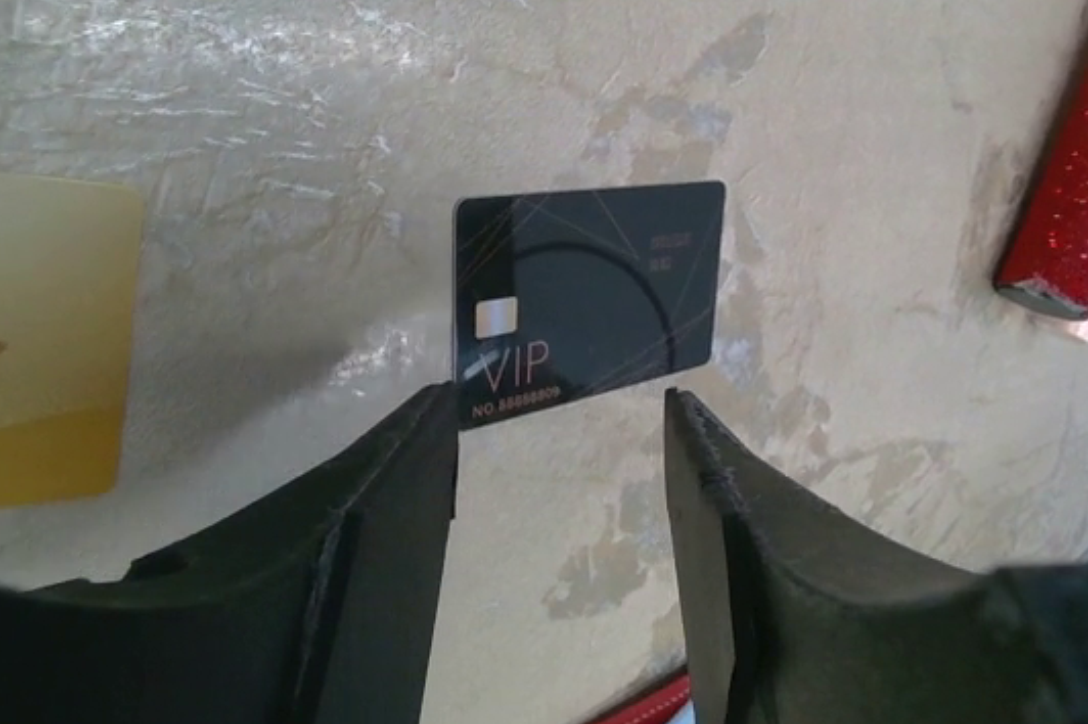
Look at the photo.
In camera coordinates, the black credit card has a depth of 7.7 inches.
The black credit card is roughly 2.1 inches across.
